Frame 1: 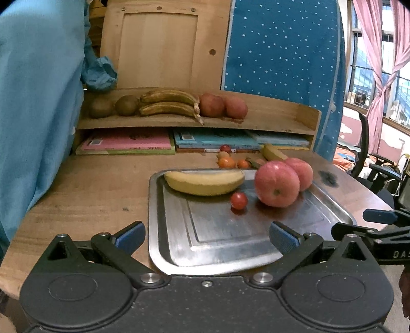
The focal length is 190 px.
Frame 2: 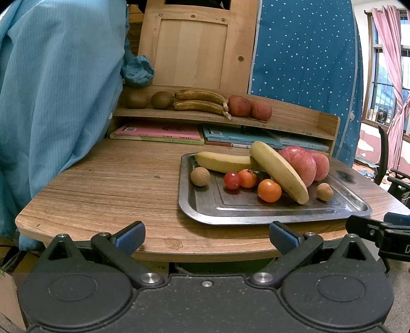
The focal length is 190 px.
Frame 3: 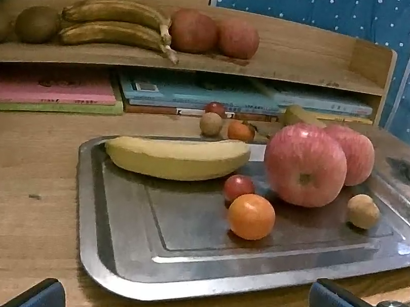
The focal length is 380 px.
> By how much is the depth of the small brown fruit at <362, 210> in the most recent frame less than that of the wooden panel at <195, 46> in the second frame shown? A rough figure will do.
196 millimeters
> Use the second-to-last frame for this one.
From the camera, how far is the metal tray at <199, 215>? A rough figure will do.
183 millimeters
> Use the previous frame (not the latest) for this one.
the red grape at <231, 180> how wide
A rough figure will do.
22 millimeters
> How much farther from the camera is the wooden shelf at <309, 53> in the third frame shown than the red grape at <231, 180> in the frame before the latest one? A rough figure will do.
356 millimeters
